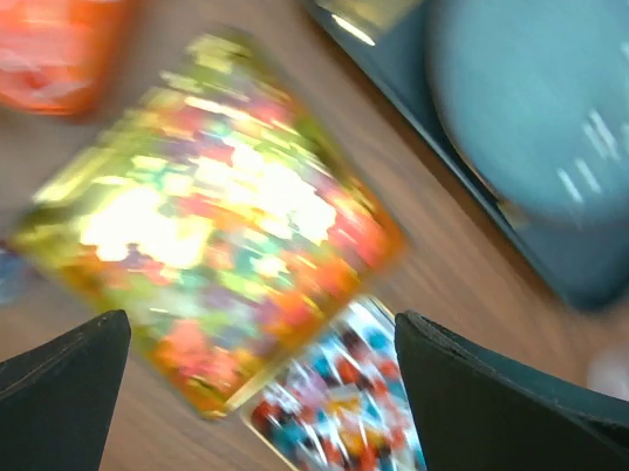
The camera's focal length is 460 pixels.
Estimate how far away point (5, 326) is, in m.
0.30
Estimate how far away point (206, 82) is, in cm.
29.1
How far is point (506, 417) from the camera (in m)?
0.08
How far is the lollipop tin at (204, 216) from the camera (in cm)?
30.6
